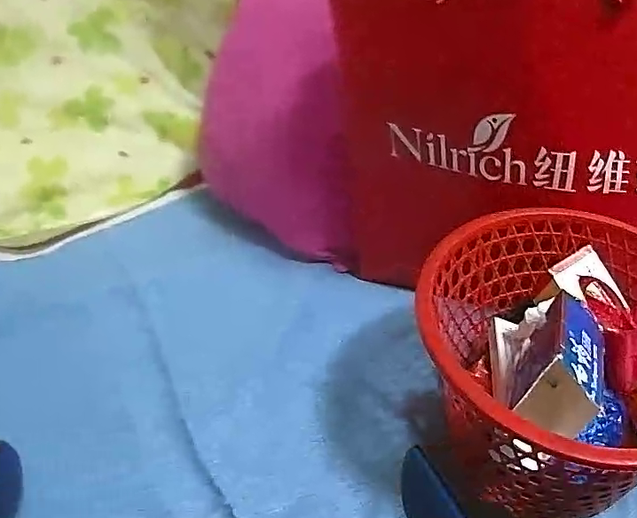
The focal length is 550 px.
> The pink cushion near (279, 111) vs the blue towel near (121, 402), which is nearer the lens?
the blue towel
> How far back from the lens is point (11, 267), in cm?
73.6 cm
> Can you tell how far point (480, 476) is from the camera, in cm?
34.2 cm
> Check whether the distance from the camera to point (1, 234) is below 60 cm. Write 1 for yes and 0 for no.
0
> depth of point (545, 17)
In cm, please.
32.9 cm
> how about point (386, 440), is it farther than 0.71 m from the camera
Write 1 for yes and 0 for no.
0
